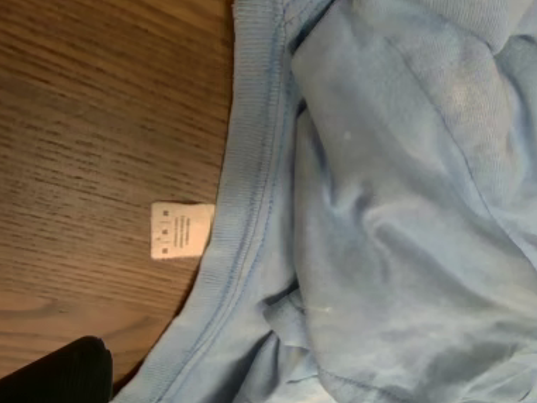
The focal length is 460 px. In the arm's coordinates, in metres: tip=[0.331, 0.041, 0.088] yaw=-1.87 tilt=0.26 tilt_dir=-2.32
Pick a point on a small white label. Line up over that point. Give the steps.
Small white label: pixel (172, 233)
Going straight down, the gripper lands at: (269, 154)
Gap right in the image ≈ -0.041 m
Gap up in the image ≈ -0.033 m
Image right, in the arm's axes = (cos(yaw), sin(yaw)) = (cos(-1.87), sin(-1.87)) = (-0.295, -0.956)
Image up, in the arm's axes = (-sin(yaw), cos(yaw)) = (0.956, -0.295)
Move = gap right · image right + gap up · image up = -0.041 · (-0.295, -0.956) + (-0.033) · (0.956, -0.295) = (-0.019, 0.049) m
New position = tip + move = (0.331, 0.041) + (-0.019, 0.049) = (0.312, 0.090) m
Length of the move = √((-0.019)² + 0.049²) = 0.053 m
Lined up before moving (within 0.02 m)? 0.053 ≥ 0.02, so no
